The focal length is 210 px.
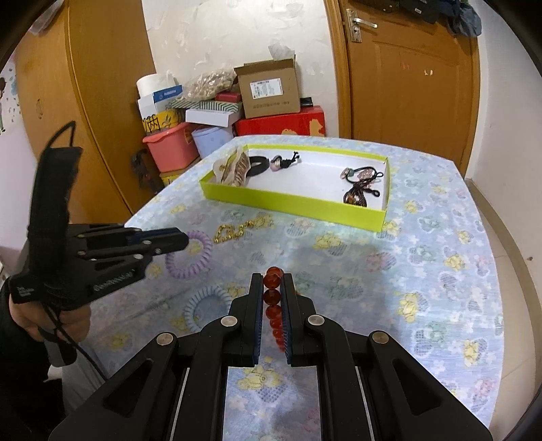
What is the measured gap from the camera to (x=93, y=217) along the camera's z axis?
0.62m

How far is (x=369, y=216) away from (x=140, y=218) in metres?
0.38

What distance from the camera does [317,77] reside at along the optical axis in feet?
2.59

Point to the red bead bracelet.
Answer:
(273,299)

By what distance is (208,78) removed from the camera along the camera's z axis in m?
0.67

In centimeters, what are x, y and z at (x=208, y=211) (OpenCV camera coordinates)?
(-9.5, -2.6, 31.1)

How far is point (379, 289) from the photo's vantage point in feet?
0.57

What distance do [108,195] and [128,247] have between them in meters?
0.80

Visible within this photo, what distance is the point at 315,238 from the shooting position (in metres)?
0.23

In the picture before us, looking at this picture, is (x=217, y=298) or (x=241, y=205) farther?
(x=241, y=205)

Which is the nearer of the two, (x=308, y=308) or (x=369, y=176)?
(x=308, y=308)

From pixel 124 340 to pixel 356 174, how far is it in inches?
15.91

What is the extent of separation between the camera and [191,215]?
31.0 cm

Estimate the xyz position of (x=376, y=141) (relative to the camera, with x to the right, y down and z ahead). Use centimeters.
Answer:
(55.7, -45.4, 92.5)

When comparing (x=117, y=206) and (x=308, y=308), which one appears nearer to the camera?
(x=308, y=308)

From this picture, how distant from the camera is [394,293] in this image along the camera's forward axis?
166mm

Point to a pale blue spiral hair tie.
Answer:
(207, 305)

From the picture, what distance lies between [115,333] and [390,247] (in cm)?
33.2

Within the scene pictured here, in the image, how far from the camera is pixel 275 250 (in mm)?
232
